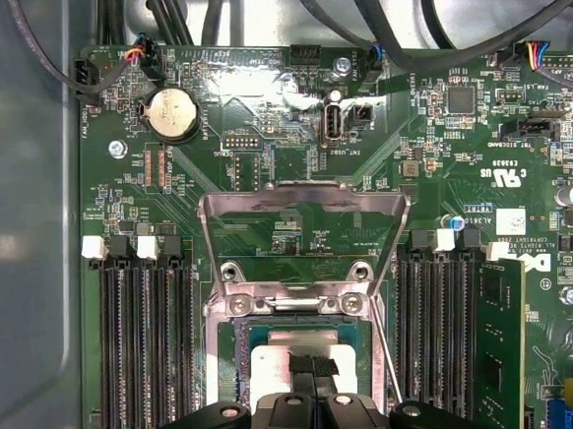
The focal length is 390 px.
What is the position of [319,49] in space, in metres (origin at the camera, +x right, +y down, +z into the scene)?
(0.014, -0.070, 0.168)

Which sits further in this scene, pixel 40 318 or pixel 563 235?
pixel 563 235

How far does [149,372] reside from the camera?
0.16m

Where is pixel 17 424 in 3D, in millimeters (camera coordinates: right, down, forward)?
(-90, 70, 127)

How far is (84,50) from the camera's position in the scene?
16.6 cm

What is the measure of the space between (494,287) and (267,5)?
0.523ft

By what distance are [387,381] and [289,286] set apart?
6.0 cm

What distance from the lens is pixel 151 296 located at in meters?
0.16

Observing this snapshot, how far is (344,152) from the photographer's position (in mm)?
170

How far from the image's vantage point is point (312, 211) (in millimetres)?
167

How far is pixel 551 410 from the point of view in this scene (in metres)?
0.17

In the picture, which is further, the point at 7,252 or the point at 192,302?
the point at 192,302

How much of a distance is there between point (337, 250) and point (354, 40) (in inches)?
3.25

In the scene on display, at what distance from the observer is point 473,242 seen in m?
0.15

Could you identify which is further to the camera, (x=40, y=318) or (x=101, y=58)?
(x=101, y=58)

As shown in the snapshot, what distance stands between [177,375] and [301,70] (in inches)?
5.56

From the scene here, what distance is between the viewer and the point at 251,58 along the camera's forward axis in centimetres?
16.9
